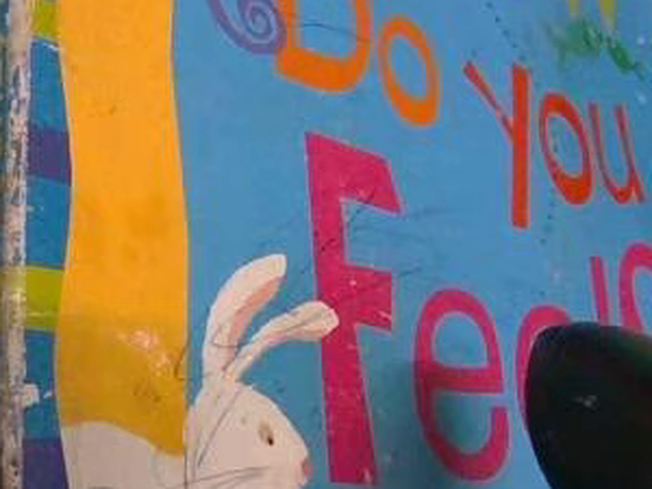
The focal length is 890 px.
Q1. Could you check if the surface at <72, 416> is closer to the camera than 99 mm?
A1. yes

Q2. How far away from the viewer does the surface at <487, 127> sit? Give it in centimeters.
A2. 13.9 cm

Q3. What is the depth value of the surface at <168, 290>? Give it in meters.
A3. 0.090 m

